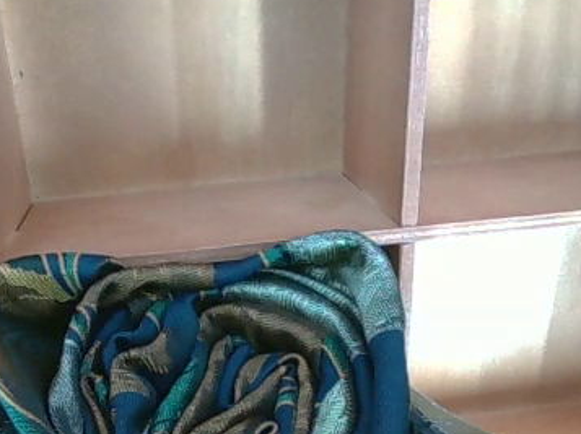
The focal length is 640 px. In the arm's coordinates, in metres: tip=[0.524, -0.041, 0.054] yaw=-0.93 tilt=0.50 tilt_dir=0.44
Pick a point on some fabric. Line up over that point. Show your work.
Fabric: at (209, 413)
Going straight down, the gripper lands at: (219, 381)
Gap right in the image: about -0.005 m
Gap up in the image: about 0.018 m (measured parallel to the ground, though from here the point appears below the landing spot)
Image right, in the arm's axes = (cos(yaw), sin(yaw)) = (cos(-0.93), sin(-0.93)) = (0.598, -0.802)
Image up, in the arm's axes = (-sin(yaw), cos(yaw)) = (0.802, 0.598)
Move = gap right * image right + gap up * image up = -0.005 * (0.598, -0.802) + 0.018 * (0.802, 0.598) = (0.011, 0.015) m
Target = tip + move = (0.524, -0.041) + (0.011, 0.015) = (0.535, -0.026) m
Length of the move = sqrt(0.011^2 + 0.015^2) = 0.019 m
Lined up before moving (within 0.02 m)? 0.019 < 0.02, so yes
